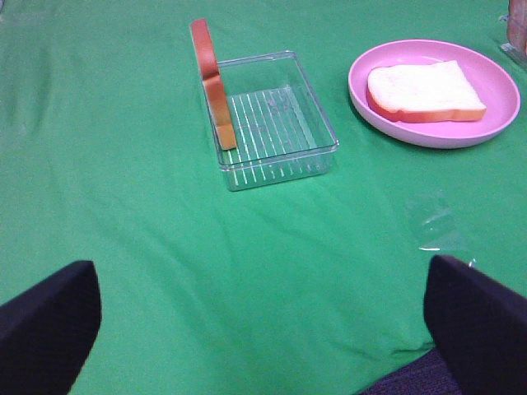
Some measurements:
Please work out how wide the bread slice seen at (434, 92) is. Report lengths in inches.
Approximately 5.3 in.

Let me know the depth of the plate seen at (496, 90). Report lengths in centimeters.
The plate seen at (496, 90) sits about 54.1 cm away.

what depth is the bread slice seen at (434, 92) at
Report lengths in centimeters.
Looks like 52.0 cm.

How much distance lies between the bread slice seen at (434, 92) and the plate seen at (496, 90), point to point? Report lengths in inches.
Somewhere around 3.7 in.

